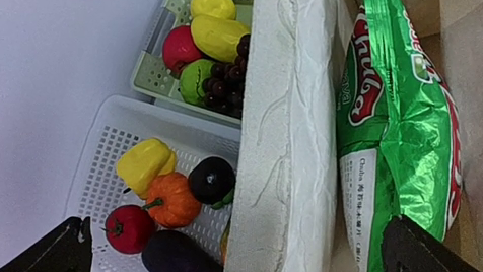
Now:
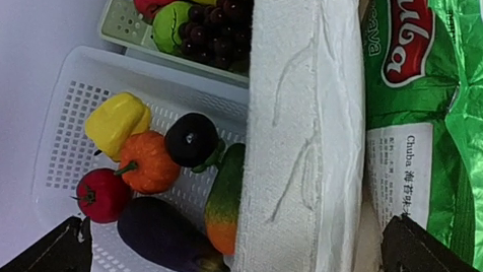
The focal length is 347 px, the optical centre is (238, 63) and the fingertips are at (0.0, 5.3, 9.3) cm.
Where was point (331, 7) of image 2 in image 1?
[303, 69]
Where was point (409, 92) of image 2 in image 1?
[363, 128]
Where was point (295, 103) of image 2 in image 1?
[273, 132]
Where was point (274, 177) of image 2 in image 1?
[257, 177]
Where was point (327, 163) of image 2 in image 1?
[296, 174]
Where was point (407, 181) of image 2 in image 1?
[359, 191]
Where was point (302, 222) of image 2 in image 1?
[277, 211]
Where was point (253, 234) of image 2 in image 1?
[242, 214]
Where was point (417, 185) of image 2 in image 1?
[366, 193]
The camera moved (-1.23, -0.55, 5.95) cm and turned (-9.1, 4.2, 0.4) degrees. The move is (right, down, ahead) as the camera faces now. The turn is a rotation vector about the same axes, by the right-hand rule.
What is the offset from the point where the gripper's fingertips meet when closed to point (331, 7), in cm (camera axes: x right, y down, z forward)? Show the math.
In image 1: (303, 69)
Lens distortion: small
Without the rotation = (303, 69) rotated by (9.1, -4.2, -0.4) degrees = (277, 13)
Parallax in x = 277 - 331 = -54 px
Pixels from centre = 277 - 238 = 39 px
Depth = (focal length · move right - pixels from centre · move ahead) / parallax = (347 · (-1.23) - 39 · 5.95) / (-54) = (-426.81 - 232.05) / (-54) = -658.86 / (-54) = 12.2 cm
Right of the camera ≈ 3.4 cm
Down from the camera ≈ -2.1 cm
From the fingertips = (right, down, depth) - fingertips = (3.4, -2.1, 12.2) - (0.0, 5.3, 9.3) = (3.4, -7.4, 2.9) cm
Between the fingers? no
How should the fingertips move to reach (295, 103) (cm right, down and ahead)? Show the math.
In image 1: (273, 132)
Lens distortion: small
Without the rotation = (273, 132) rotated by (9.1, -4.2, -0.4) degrees = (247, 76)
Parallax in x = 247 - 295 = -48 px
Pixels from centre = 247 - 238 = 9 px
Depth = (focal length · move right - pixels from centre · move ahead) / parallax = (347 · (-1.23) - 9 · 5.95) / (-48) = (-426.81 - 53.55) / (-48) = -480.36 / (-48) = 10.0 cm
Right of the camera = (x - centre x) · depth / focal length = (295 - 238) · 10.0 / 347 = 1.6 cm
Down from the camera = (y - centre y) · depth / focal length = (103 - 63) · 10.0 / 347 = 1.2 cm
From the fingertips = (right, down, depth) - fingertips = (1.6, 1.2, 10.0) - (0.0, 5.3, 9.3) = (1.6, -4.1, 0.7) cm
Between the fingers? no
